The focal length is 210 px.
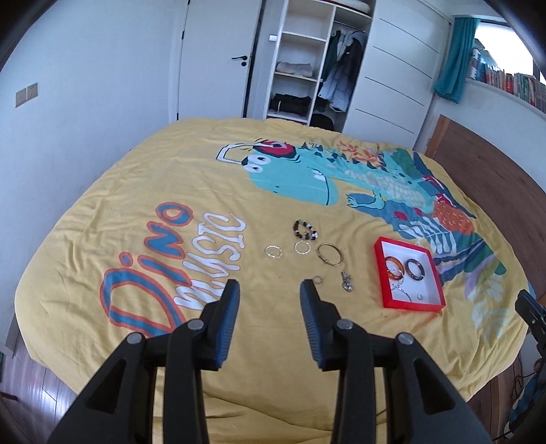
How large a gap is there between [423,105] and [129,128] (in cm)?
261.8

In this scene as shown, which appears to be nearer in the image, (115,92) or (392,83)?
(115,92)

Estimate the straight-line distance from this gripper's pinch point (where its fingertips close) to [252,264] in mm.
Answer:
319

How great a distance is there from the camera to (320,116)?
1.886m

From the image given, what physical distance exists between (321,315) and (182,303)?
0.326m

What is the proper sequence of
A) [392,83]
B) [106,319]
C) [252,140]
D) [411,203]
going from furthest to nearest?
[392,83] → [252,140] → [411,203] → [106,319]

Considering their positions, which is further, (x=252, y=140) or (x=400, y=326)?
(x=252, y=140)

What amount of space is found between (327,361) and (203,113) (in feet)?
7.916

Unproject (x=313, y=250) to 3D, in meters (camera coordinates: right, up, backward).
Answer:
(0.108, -0.049, -0.511)

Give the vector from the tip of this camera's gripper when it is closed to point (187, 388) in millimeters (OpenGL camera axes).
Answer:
(-25, -13, 84)

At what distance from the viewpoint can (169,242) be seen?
43.9 centimetres

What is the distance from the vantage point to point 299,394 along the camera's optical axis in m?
0.264

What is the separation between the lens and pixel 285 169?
0.768 m

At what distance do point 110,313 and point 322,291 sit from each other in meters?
0.440

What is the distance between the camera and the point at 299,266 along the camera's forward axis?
0.467 m

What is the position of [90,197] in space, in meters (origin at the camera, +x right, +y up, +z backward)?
(-0.601, 0.109, -0.505)

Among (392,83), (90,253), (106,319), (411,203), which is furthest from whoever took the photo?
(392,83)

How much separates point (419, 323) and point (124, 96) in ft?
7.239

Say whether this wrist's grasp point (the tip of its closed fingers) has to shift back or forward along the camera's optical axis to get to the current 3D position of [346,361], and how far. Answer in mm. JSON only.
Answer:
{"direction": "back", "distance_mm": 72}

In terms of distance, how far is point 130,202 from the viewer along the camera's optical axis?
0.517 metres

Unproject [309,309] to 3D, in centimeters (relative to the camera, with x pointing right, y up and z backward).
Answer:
(1.9, -3.8, -9.3)

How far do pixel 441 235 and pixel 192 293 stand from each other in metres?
0.892

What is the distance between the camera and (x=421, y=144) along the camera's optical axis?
1433 mm

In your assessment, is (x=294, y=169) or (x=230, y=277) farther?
(x=294, y=169)

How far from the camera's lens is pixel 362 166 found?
37.00 inches

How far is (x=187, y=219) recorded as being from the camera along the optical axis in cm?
50.1

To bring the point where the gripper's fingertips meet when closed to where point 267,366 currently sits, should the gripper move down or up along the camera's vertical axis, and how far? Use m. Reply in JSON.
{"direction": "down", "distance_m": 0.189}
